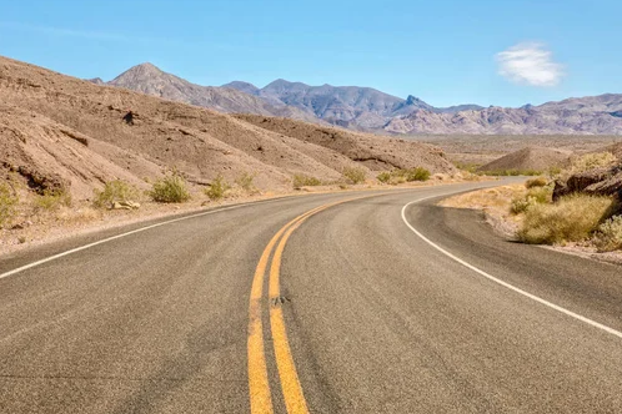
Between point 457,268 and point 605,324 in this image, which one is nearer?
point 605,324

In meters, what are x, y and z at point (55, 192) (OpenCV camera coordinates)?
(-12.12, -0.68, 21.14)

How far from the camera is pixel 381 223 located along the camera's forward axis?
14.6 metres

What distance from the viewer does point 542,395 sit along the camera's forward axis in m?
3.45

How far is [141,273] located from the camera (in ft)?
22.3

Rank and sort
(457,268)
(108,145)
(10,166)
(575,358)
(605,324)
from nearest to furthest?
(575,358) → (605,324) → (457,268) → (10,166) → (108,145)

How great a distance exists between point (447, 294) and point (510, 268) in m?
2.85

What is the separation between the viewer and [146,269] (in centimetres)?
704

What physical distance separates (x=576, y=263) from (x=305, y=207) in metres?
11.8

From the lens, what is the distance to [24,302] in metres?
5.19

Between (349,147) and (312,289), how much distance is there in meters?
64.8

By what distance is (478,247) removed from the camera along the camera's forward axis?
11.0 metres

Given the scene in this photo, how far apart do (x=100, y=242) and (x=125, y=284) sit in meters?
4.08

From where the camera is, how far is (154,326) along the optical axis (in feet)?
14.8

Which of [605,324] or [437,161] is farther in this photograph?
[437,161]

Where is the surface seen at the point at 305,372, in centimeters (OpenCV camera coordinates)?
(-5, 130, 357)

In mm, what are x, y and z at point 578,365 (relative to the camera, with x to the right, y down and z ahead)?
(2316, 1381, 4057)

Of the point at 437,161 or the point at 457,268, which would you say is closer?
the point at 457,268

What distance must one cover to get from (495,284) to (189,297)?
452 centimetres

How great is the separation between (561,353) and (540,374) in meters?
0.67

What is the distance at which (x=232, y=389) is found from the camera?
3235 millimetres

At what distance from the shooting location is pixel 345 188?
3797 cm

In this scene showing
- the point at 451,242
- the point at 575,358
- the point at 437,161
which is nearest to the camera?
the point at 575,358
